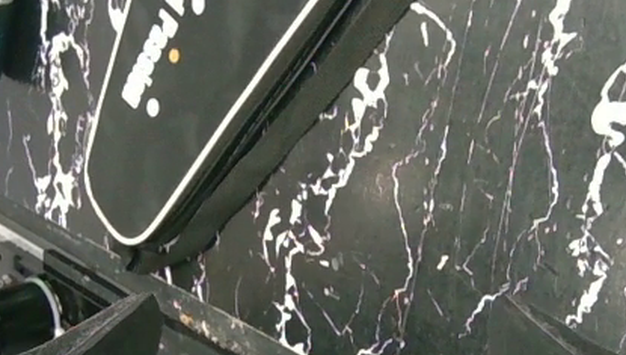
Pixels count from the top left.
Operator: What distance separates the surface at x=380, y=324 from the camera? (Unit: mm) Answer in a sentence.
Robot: Measured from the camera, the surface at x=380, y=324 is 359 mm away.
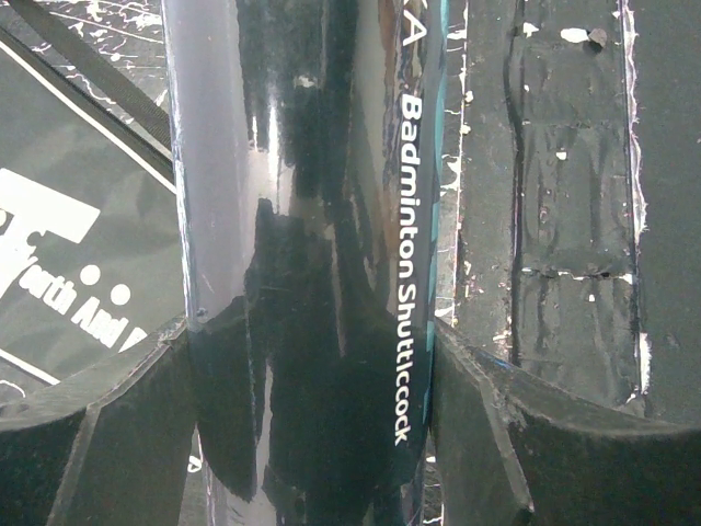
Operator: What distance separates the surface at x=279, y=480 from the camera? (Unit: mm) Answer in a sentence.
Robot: Measured from the camera, the surface at x=279, y=480 is 104 mm away.
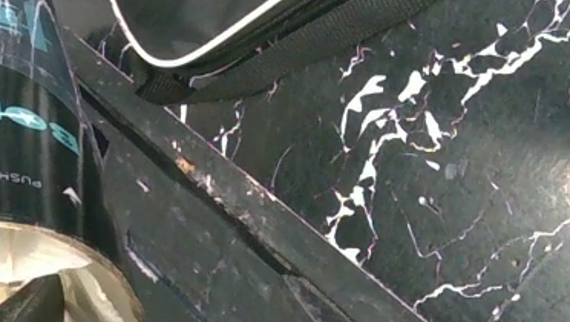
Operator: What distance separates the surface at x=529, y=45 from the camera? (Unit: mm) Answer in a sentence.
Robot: Measured from the camera, the surface at x=529, y=45 is 280 mm away.
